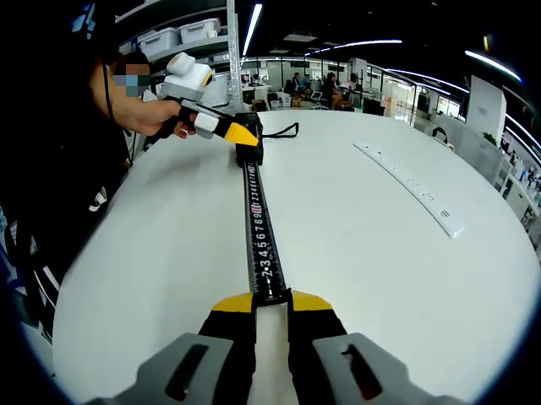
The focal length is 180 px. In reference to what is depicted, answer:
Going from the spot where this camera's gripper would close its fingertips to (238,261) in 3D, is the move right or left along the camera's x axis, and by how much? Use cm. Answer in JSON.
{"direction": "left", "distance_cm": 3.5}

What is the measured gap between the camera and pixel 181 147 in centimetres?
41.0

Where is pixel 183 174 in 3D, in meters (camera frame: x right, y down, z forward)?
(-0.162, -0.061, 0.289)

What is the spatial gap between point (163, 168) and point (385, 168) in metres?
0.443

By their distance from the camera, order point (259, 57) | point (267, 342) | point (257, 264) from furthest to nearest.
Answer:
1. point (259, 57)
2. point (257, 264)
3. point (267, 342)

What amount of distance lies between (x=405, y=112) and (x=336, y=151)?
600.8 cm

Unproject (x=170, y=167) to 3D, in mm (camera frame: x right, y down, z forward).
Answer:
(-211, -83, 318)

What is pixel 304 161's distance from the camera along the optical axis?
0.299 m

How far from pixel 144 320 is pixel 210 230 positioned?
0.391 feet

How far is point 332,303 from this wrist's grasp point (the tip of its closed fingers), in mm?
45

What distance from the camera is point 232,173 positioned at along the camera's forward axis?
0.276m

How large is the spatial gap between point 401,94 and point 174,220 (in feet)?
21.404

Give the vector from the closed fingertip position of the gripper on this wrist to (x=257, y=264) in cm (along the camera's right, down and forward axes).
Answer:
(-1.7, -1.6, 1.2)

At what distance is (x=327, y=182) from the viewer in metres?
0.246

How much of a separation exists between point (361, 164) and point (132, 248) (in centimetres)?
37.8

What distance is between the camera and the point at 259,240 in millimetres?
159

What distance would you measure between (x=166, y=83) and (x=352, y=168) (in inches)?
12.99

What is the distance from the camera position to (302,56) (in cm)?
426.6

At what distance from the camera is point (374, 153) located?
1.094 ft

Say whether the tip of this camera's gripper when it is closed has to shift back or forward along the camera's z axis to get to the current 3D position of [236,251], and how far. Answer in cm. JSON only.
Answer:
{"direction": "forward", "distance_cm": 3.9}

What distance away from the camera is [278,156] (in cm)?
31.6

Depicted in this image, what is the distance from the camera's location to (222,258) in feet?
0.518

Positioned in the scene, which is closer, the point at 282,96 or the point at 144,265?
the point at 144,265

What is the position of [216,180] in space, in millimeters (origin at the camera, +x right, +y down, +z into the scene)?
(-86, -41, 261)

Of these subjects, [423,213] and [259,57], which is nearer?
[423,213]

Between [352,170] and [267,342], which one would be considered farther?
[352,170]

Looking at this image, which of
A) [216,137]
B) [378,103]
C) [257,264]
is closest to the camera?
[257,264]
